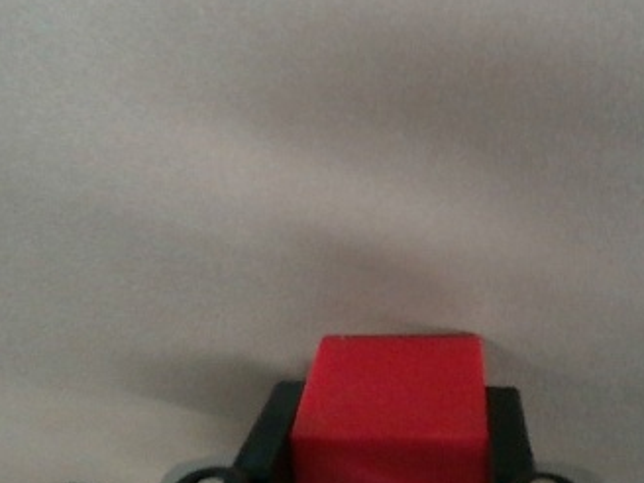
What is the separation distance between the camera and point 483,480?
13.5 centimetres

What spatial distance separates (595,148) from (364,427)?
2.72 inches

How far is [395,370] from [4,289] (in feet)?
0.282

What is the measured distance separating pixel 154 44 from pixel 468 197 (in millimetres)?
68

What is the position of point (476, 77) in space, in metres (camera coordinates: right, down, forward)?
(0.030, -0.032, 0.143)

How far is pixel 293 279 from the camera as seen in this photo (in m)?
0.165

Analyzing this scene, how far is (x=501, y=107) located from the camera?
144 millimetres

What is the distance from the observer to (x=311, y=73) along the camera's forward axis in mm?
148

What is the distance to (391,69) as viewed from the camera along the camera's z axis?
5.71 inches

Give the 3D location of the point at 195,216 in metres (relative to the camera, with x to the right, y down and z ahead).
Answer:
(-0.025, -0.005, 0.163)

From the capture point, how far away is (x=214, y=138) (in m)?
0.156

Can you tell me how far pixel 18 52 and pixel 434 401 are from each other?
4.12 inches

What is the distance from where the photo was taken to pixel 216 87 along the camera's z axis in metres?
0.152

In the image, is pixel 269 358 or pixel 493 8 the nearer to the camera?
pixel 493 8

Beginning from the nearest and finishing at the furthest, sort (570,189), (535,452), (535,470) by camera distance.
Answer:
(535,470), (570,189), (535,452)

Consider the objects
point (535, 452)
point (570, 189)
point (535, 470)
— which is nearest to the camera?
point (535, 470)

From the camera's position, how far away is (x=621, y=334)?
158 millimetres

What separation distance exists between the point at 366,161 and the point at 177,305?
52 millimetres

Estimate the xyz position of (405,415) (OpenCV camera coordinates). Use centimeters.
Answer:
(1.5, 3.1, 14.0)

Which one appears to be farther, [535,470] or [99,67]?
[99,67]

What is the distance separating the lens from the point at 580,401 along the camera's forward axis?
0.543ft

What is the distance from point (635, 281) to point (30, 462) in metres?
0.144

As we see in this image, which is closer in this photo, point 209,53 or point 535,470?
point 535,470
